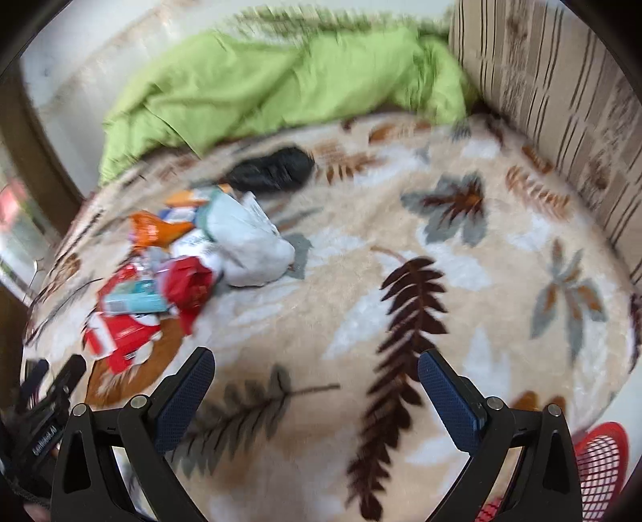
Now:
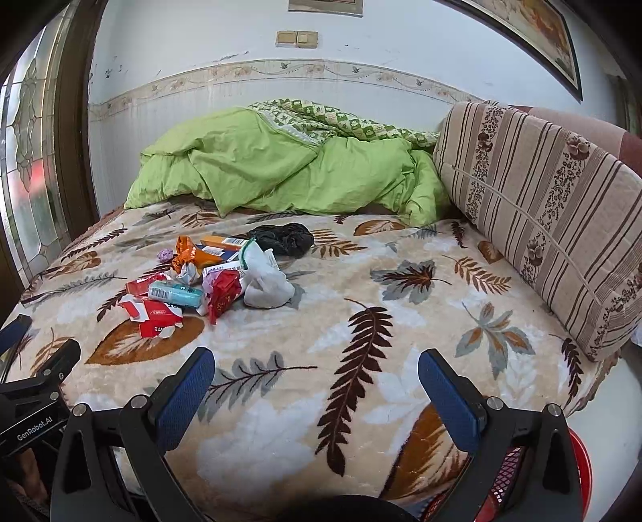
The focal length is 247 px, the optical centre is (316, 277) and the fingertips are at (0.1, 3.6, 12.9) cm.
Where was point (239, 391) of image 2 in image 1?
[238, 435]
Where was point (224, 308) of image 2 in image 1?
[203, 300]
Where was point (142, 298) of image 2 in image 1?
[105, 317]
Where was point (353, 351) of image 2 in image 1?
[392, 350]
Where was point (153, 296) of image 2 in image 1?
[113, 312]
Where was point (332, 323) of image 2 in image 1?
[355, 299]
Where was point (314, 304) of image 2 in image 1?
[326, 266]
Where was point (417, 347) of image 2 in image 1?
[483, 329]
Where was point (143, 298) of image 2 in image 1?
[106, 318]
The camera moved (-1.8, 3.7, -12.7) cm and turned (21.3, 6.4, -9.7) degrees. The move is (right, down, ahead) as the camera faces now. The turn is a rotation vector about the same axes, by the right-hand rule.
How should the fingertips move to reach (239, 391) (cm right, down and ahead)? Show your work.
Match in image 1: (238, 435)
Lens distortion: too large to triangulate
Estimated depth ≈ 21.9 cm
Right of the camera ≈ -7.7 cm
Down from the camera ≈ 11.4 cm
Offset = (right, down, depth) - fingertips = (-7.7, 11.4, 21.9) - (0.1, 3.6, 12.9) = (-7.8, 7.8, 9.0) cm
Between the fingers? no
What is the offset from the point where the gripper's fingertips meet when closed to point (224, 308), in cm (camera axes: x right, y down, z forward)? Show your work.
Match in image 1: (203, 300)
Lens distortion: small
With the camera's turn undone = (203, 300) rotated by (-21.3, -6.4, 9.7) degrees = (143, 379)
Disparity in x = 143 - 224 = -81 px
Pixels from centre = 143 - 316 = -173 px
Depth = (focal length × move right - pixels from centre × move ahead) / disparity = (247 × (-1.8) - (-173) × (-12.7)) / (-81) = (-444.6 - 2197.1) / (-81) = -2641.7 / (-81) = 32.6 cm
Right of the camera ≈ -12.9 cm
Down from the camera ≈ 4.4 cm
Offset = (right, down, depth) - fingertips = (-12.9, 4.4, 32.6) - (0.1, 3.6, 12.9) = (-13.0, 0.8, 19.7) cm
Between the fingers? no
